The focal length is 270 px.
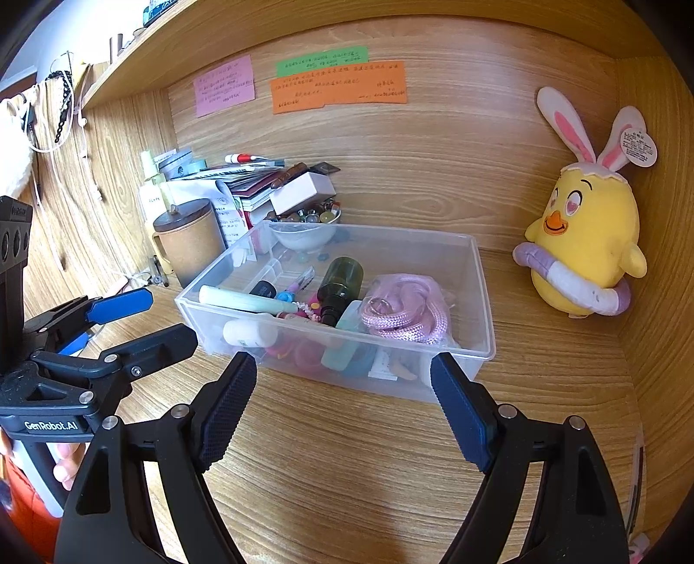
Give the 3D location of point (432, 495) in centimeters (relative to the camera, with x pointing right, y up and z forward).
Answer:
(6.1, -13.9, 13.4)

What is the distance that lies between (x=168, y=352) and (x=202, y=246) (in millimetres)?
244

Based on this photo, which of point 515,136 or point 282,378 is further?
point 515,136

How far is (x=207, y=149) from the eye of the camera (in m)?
0.42

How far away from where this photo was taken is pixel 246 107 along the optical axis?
351mm

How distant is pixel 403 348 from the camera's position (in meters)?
0.15

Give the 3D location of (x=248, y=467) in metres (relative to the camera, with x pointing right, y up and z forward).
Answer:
(-0.070, -0.134, 0.160)

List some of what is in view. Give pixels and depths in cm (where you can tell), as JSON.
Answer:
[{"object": "pink cord", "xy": [404, 313]}, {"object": "yellow plush chick", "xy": [586, 243]}, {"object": "clear plastic bin", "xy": [484, 304]}, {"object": "brown lidded mug", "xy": [189, 243], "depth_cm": 29.8}, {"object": "dark green bottle", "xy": [341, 282], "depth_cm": 26.1}, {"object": "white bottle", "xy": [250, 334], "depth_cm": 19.9}]

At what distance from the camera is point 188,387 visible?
0.22 m

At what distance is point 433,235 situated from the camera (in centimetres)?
26.3

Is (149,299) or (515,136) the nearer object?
(149,299)

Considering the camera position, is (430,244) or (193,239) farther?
(193,239)

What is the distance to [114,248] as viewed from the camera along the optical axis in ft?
1.16

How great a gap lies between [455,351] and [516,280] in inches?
8.92

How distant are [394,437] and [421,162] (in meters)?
0.33

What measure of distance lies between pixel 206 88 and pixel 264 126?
157mm

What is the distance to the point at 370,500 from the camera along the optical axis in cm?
13.7

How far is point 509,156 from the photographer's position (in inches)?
10.70
